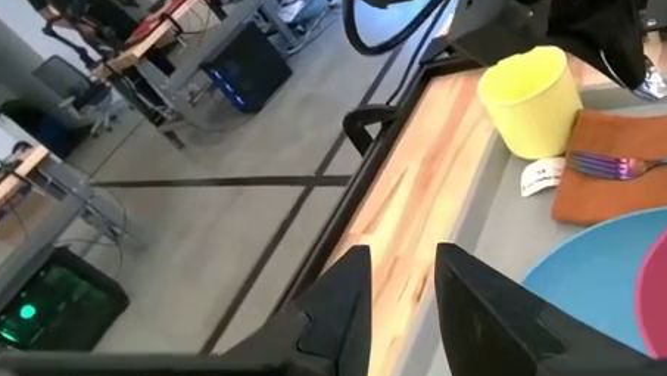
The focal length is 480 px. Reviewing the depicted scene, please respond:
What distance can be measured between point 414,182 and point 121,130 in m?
5.79

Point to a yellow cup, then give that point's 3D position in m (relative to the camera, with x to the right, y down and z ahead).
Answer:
[535, 101], at (0.185, -0.080, 0.425)

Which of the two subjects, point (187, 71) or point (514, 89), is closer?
point (514, 89)

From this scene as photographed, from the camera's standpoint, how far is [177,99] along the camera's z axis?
363.6cm

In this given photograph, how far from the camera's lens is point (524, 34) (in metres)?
0.25

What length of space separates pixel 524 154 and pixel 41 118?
644.0 cm

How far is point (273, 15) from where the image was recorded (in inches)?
163.18

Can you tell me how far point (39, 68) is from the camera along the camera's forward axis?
556.8 centimetres

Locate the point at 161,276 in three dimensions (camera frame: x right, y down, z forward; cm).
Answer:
(-97.9, 50.5, 279.3)

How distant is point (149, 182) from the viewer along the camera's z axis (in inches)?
159.06

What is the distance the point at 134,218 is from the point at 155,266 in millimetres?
877

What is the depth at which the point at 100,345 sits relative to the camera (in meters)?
2.65

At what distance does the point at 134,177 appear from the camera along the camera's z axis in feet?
14.27

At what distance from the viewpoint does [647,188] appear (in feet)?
1.26

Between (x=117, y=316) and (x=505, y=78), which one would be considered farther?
(x=117, y=316)

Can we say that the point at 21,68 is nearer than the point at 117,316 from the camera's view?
No

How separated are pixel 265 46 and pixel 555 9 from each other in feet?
11.85

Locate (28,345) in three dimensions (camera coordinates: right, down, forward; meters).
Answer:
(-1.536, 0.796, 2.499)
